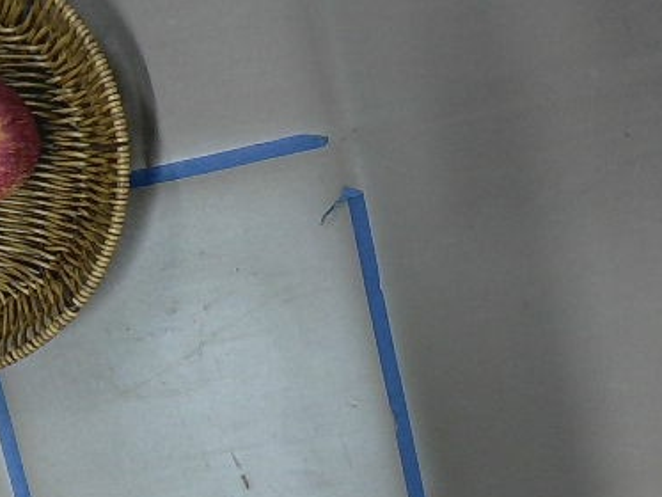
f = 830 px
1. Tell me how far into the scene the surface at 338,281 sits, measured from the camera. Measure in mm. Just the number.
486
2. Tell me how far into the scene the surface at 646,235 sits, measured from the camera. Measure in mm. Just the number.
476
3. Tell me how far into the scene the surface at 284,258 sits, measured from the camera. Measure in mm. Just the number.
486
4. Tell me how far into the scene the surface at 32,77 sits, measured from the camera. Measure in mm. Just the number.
465
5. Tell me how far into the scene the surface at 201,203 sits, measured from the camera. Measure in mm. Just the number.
483
